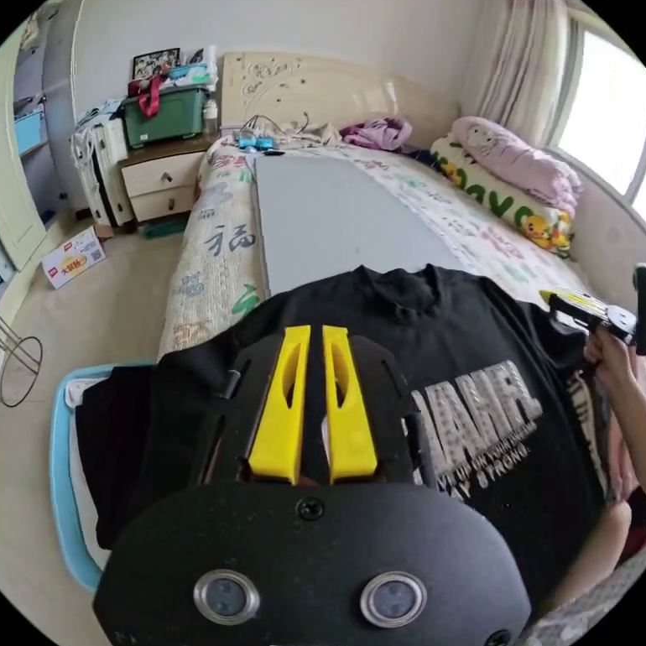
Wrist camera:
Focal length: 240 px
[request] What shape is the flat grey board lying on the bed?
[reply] Roughly rectangular
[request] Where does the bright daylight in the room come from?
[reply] The window on the right
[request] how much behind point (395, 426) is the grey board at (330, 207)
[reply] 547 mm
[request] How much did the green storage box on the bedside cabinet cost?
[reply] Can't tell from the photo
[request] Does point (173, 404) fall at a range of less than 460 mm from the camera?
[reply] Yes
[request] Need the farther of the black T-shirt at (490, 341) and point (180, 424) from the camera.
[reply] The black T-shirt at (490, 341)
